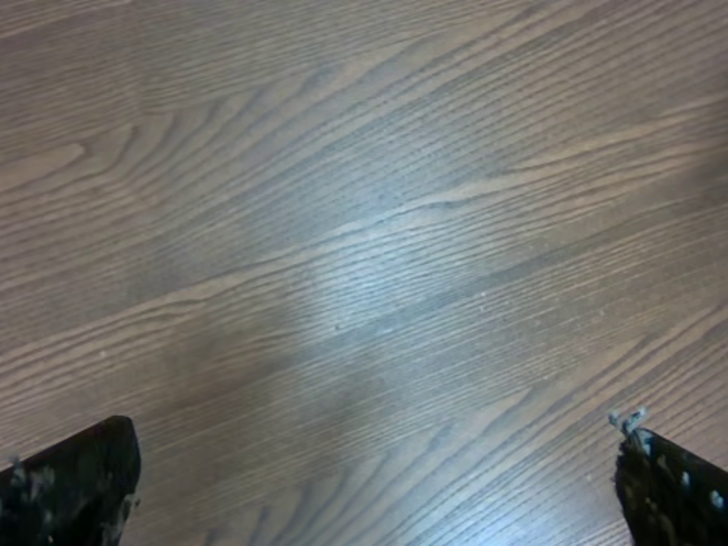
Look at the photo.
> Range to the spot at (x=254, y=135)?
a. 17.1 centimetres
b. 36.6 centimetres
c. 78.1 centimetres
b
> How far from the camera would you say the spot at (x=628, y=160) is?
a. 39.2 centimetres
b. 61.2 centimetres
a
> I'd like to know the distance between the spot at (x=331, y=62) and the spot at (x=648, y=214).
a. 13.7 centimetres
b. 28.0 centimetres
b
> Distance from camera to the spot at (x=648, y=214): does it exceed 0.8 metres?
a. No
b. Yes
a
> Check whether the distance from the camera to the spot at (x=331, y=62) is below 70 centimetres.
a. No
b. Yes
b
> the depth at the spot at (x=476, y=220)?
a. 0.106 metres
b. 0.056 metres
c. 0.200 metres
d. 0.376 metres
d
